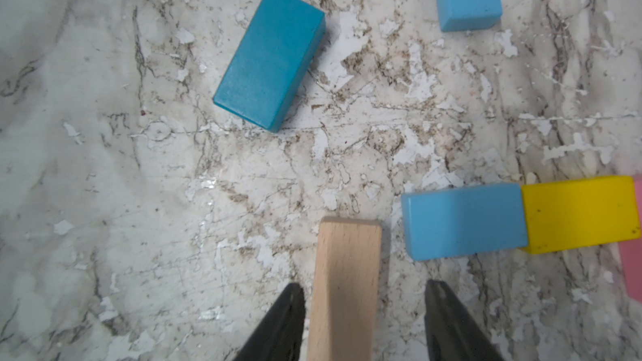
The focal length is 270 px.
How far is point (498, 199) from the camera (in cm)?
13.3
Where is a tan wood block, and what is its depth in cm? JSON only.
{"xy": [344, 297], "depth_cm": 12.4}
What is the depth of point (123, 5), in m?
0.138
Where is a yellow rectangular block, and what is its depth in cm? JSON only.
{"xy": [577, 213], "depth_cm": 13.5}
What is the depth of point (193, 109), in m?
0.138
